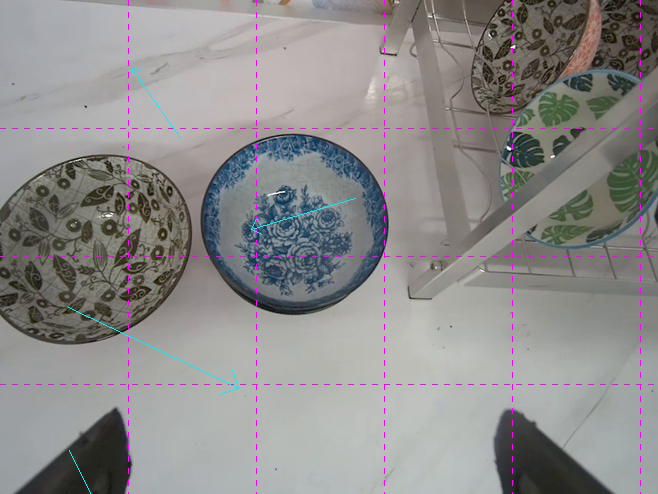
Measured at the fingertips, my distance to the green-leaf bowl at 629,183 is 28 cm.
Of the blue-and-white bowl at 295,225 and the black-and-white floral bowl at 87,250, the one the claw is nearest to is the blue-and-white bowl.
